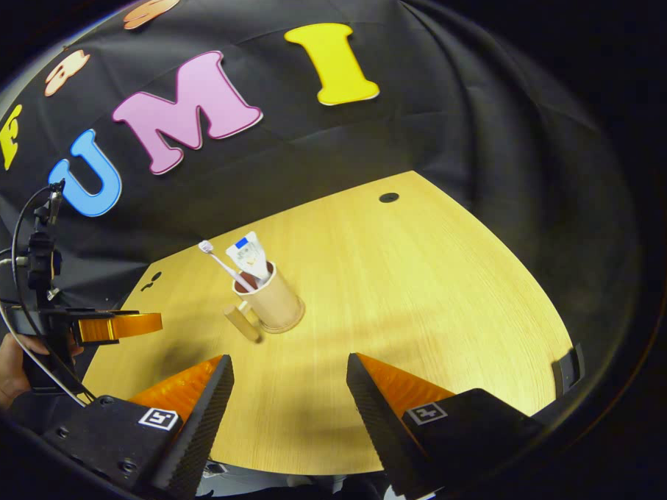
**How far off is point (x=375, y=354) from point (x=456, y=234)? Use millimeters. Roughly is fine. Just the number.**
272

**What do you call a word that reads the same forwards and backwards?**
A word that reads the same in both directions is called a palindrome.

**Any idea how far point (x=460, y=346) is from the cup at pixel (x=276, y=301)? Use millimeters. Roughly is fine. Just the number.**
256

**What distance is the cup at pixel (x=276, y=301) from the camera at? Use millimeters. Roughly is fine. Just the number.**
320

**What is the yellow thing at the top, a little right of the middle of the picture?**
It is a yellow letter I on the black backdrop.

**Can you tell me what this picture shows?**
A gripper's two jaws point toward a table with a mug holding a toothbrush and a white tube, in front of a black backdrop with colourful letters.

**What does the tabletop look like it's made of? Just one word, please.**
Wood

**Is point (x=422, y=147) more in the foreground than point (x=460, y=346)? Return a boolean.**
false

